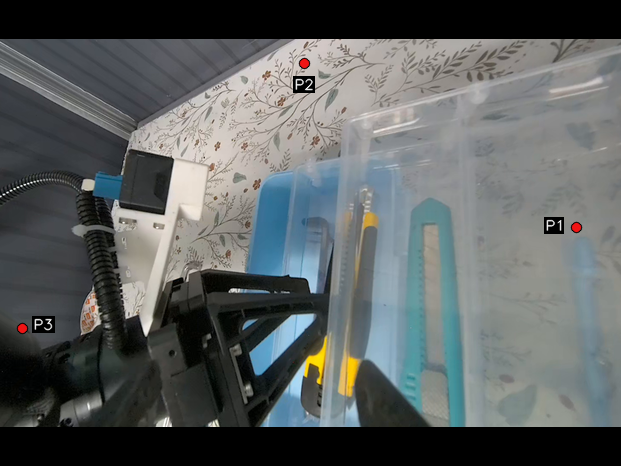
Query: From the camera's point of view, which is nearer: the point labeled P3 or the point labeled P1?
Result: the point labeled P3
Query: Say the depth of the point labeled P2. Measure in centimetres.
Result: about 44.5 cm
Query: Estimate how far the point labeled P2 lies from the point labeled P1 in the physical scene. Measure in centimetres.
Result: about 37.2 cm
